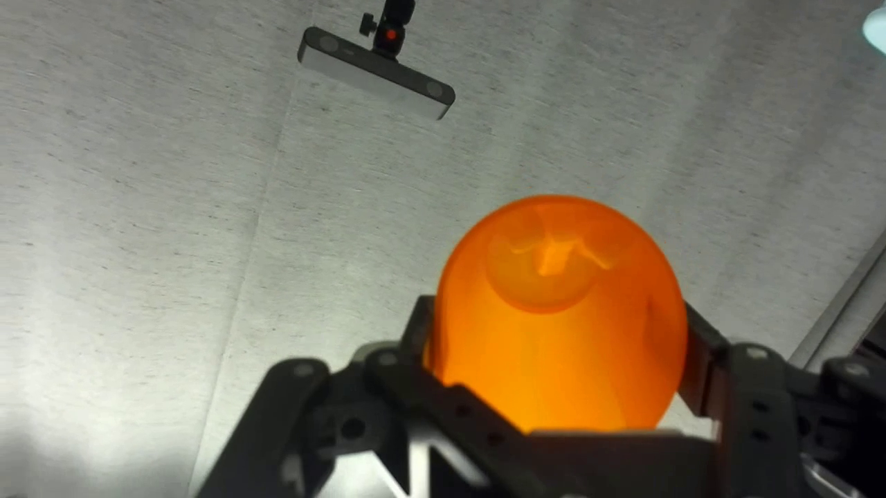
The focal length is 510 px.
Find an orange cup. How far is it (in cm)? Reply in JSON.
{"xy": [554, 360], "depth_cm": 16.0}
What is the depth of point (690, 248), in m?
1.159
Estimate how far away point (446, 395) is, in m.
0.097
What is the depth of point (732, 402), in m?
0.095
